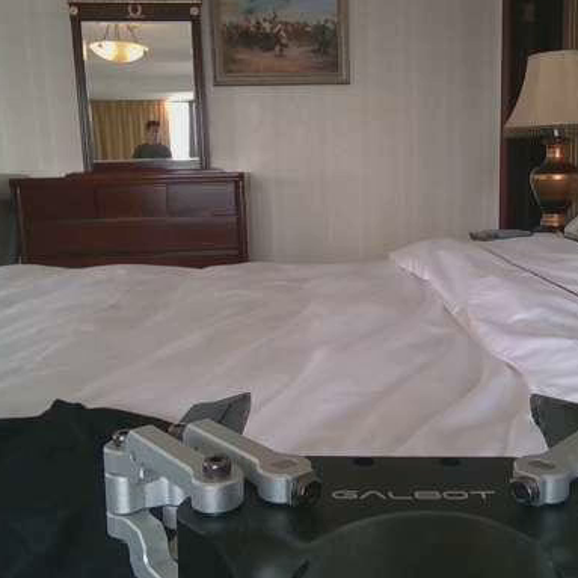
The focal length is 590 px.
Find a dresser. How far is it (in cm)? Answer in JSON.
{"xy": [127, 216], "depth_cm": 305.5}
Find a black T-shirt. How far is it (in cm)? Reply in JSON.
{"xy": [11, 485], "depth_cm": 49.1}
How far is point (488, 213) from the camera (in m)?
3.789
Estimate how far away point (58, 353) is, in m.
0.829
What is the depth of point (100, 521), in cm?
44.0
